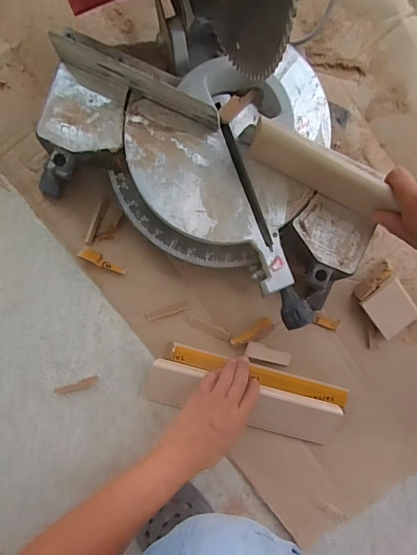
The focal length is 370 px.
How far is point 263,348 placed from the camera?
56.9 centimetres

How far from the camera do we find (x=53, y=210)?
569mm

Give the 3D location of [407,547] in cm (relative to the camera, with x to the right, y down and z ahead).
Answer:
(33.3, 45.3, 57.0)

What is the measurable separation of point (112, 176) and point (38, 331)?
0.255m

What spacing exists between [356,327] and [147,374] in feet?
1.089

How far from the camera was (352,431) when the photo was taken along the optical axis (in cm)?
56.1

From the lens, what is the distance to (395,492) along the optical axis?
57.5 centimetres

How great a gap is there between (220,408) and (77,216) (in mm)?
349

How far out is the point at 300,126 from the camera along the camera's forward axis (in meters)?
0.519

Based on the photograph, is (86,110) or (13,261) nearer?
(86,110)

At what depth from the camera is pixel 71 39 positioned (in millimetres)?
464

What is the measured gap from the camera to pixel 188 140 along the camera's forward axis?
506 millimetres

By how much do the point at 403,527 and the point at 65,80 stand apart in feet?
2.697

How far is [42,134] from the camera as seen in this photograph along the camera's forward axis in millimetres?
491

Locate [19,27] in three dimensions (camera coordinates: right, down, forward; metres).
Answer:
(-0.258, -0.326, 0.563)

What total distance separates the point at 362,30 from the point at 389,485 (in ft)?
2.230

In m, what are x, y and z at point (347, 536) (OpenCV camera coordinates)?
(0.231, 0.432, 0.565)

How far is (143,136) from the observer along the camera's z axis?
0.502 metres

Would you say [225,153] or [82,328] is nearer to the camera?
[225,153]

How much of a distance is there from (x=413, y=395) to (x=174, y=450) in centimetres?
39.3
